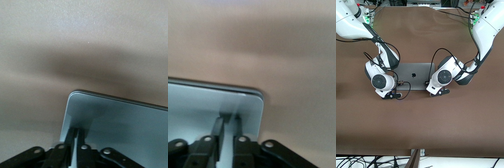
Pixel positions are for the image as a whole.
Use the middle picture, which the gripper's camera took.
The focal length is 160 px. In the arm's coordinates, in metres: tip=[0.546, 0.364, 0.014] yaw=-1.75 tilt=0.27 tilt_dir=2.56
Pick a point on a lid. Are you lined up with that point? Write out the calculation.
Lid: at (169, 106)
Where the gripper would land: (230, 123)
Offset right in the image ≈ -0.065 m
Offset up in the image ≈ 0.018 m
Image right, in the arm's axes = (cos(yaw), sin(yaw)) = (cos(-1.75), sin(-1.75)) = (-0.178, -0.984)
Image up, in the arm's axes = (-sin(yaw), cos(yaw)) = (0.984, -0.178)
Move = offset right × image right + offset up × image up = -0.065 × (-0.178, -0.984) + 0.018 × (0.984, -0.178) = (0.029, 0.061) m
New position = tip + move = (0.546, 0.364) + (0.029, 0.061) = (0.575, 0.425) m
Distance to move = √(0.029² + 0.061²) = 0.068 m
Lined up (within 0.02 m)? 0.068 ≥ 0.02, so no
